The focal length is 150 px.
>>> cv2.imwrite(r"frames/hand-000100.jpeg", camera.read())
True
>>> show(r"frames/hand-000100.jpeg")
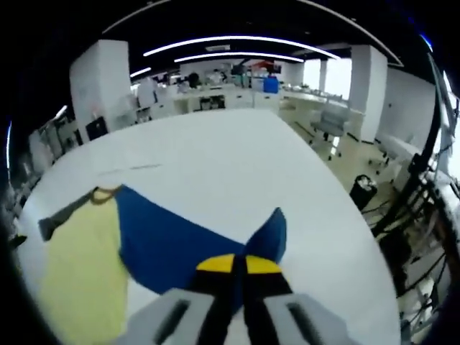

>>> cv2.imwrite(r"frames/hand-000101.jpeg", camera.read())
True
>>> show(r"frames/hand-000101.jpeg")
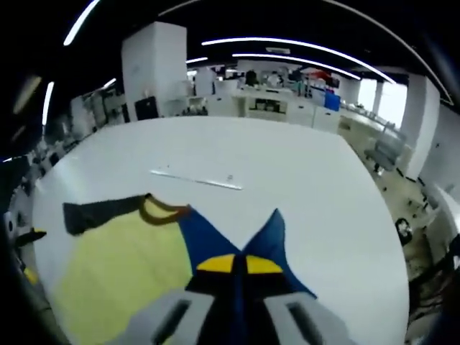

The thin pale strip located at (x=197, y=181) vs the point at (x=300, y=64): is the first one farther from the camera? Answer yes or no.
No.

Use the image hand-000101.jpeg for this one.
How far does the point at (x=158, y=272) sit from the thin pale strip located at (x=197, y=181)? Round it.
24 centimetres.

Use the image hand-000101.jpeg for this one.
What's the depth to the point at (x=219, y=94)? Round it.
197 centimetres.

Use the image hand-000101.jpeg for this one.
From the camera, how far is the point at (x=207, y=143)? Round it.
55 centimetres.

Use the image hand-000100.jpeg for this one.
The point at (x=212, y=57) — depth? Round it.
402 centimetres.

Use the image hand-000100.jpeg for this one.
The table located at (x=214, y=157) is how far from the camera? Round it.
39 centimetres.

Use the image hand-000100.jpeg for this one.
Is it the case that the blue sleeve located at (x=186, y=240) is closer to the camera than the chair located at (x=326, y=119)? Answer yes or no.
Yes.

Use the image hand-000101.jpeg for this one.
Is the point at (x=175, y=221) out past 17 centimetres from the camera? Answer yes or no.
Yes.

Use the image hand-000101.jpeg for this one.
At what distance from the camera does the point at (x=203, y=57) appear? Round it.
405 centimetres.

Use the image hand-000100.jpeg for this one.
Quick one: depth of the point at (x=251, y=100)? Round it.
197 centimetres.

